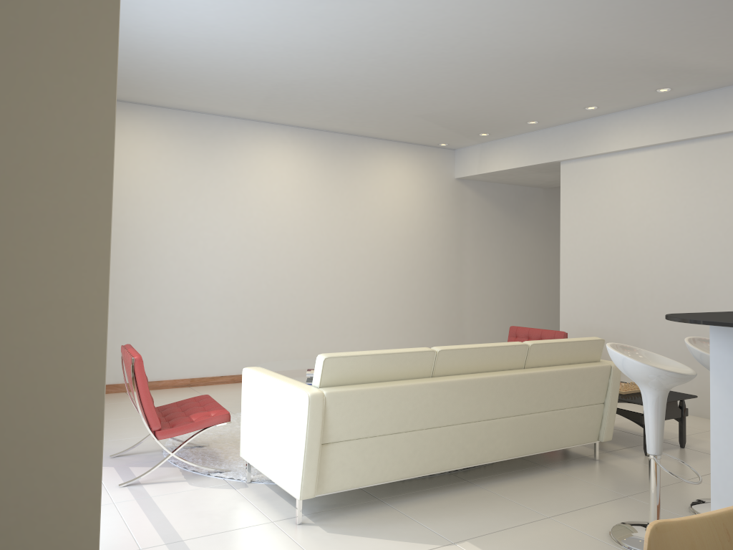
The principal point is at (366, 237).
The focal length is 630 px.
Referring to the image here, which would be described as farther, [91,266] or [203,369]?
[203,369]

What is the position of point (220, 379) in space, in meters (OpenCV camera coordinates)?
(-1.72, 1.67, 7.47)

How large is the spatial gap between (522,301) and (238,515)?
7300mm

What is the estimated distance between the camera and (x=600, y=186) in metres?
7.33

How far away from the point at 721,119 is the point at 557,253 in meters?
4.70

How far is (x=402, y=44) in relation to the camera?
5063 mm

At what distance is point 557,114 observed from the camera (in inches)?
284

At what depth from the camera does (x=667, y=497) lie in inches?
157

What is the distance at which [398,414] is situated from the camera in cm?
366

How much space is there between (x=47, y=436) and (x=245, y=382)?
282cm

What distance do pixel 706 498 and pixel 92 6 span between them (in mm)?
4210

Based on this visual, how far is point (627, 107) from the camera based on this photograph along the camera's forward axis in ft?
22.5

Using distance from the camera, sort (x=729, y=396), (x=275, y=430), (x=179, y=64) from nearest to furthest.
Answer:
(x=729, y=396) → (x=275, y=430) → (x=179, y=64)

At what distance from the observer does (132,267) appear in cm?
700

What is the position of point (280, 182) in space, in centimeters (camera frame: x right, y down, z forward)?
(-107, -69, 796)

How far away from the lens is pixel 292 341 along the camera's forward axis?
798 centimetres

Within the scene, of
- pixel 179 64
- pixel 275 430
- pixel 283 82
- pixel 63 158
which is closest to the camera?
pixel 63 158

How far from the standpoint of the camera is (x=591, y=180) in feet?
24.4

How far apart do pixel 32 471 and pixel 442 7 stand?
3860 mm

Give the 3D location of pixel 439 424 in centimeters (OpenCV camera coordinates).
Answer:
(44, 113, 384)

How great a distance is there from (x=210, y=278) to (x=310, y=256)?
1.33 m

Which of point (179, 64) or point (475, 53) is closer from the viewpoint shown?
point (475, 53)
